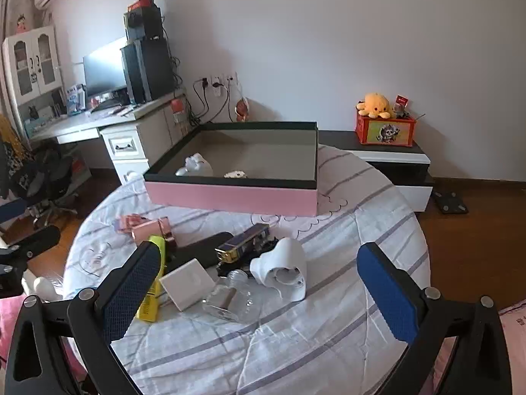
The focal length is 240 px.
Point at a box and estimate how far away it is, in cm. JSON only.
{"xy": [275, 154], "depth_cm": 48.6}
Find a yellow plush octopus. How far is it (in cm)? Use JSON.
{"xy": [375, 106], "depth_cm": 108.0}
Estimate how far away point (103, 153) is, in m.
1.948
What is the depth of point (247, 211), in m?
0.342
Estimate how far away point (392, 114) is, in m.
1.101
